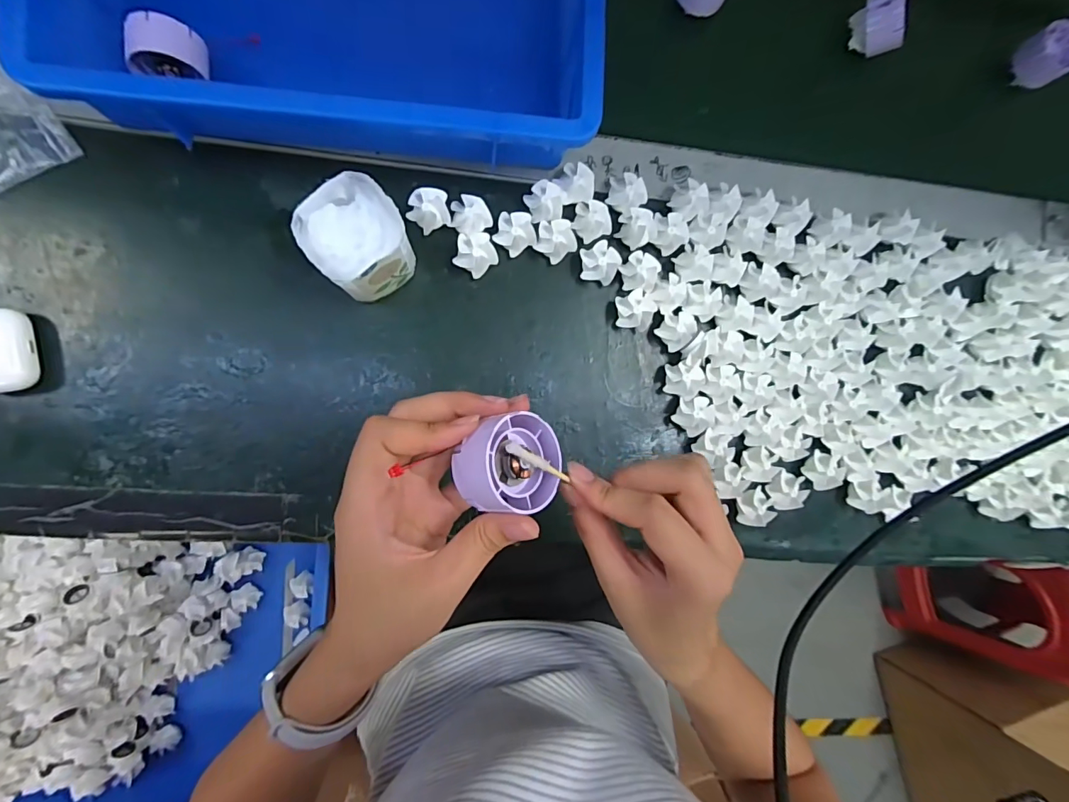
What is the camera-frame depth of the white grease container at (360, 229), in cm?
33.9
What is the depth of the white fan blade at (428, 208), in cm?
36.5
